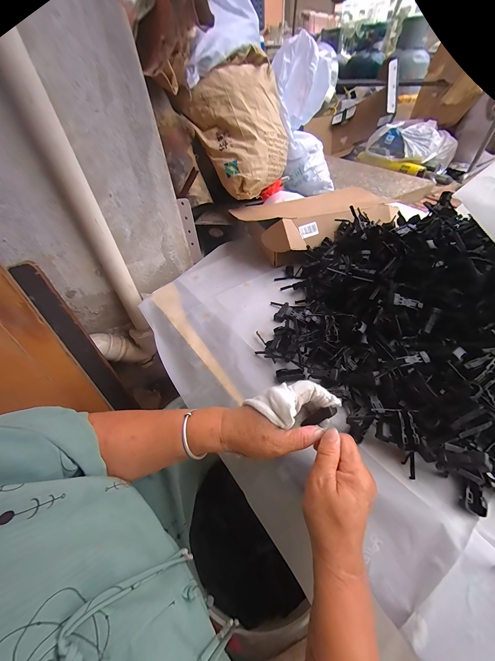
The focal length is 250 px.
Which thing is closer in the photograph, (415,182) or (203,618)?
(203,618)

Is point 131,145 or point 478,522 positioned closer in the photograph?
point 478,522

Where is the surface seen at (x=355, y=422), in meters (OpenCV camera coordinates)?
(0.147, 0.125, 0.334)

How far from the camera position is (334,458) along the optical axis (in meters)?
0.251

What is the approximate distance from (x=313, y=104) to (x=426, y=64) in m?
1.591

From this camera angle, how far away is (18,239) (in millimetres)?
514

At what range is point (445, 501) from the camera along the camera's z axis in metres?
0.280

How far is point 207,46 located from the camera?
621mm

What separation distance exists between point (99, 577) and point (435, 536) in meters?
0.314

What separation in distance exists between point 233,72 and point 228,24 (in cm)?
11.3

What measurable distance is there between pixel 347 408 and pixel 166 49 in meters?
0.736

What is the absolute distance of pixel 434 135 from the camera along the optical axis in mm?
1228

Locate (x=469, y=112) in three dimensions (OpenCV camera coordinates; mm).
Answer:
(1150, -1124, 1255)

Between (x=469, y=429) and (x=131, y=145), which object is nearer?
(x=469, y=429)

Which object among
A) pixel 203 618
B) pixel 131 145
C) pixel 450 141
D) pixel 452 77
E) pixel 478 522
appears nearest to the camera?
pixel 203 618

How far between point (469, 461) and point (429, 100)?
77.11 inches

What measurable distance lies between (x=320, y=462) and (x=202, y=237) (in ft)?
2.382

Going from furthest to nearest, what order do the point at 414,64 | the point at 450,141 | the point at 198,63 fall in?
the point at 414,64 > the point at 450,141 > the point at 198,63

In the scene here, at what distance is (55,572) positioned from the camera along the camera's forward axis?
0.547 ft

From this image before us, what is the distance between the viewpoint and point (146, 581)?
0.211m

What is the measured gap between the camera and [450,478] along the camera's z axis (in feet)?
0.974

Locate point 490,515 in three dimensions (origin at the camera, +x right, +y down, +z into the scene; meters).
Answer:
(0.265, 0.202, 0.265)

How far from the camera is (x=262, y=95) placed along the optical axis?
0.667 m
